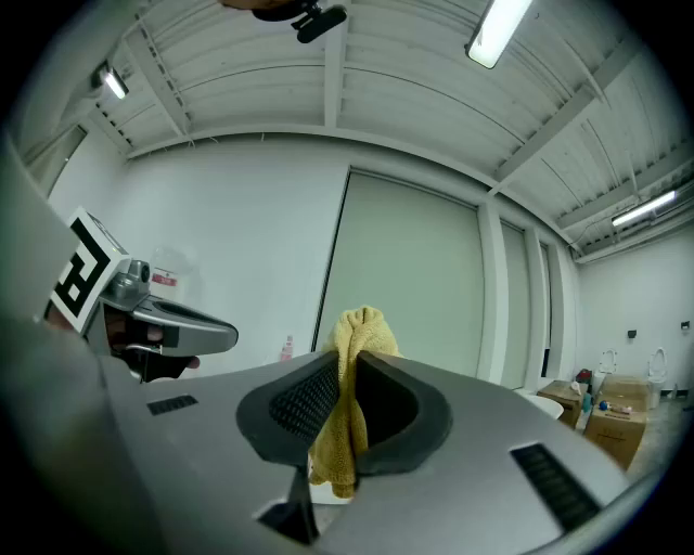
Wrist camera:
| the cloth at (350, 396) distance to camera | 9.9 cm |
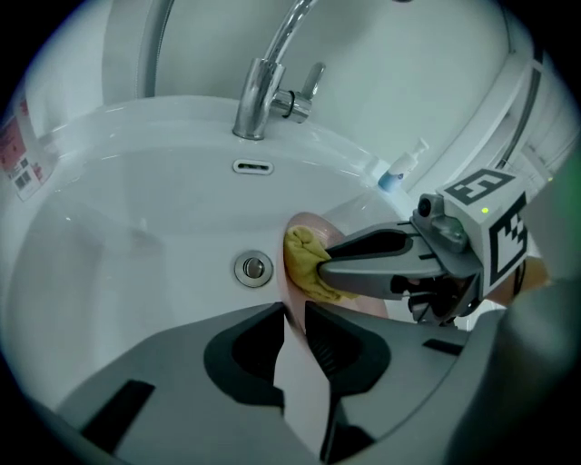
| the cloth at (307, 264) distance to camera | 12.9 cm |
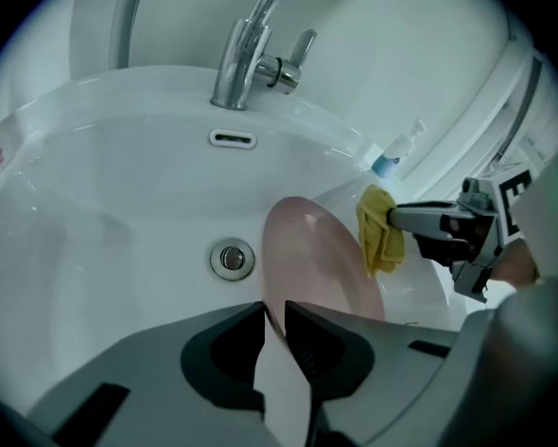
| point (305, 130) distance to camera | 21.0 cm |
